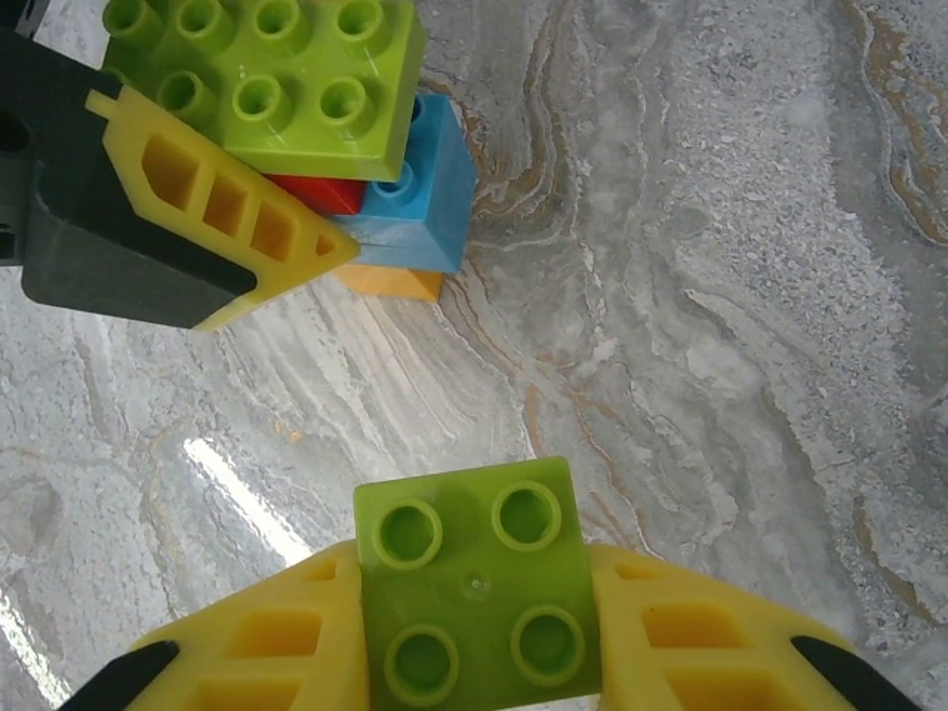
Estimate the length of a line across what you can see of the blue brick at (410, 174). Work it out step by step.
True size ≈ 4.5 cm
Endpoints: (395, 266), (423, 95)
Size in pixels = √((423 - 395)² + (266 - 95)²) = 173 px
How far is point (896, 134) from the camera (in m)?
0.188
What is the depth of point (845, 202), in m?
0.187
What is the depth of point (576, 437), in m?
0.191
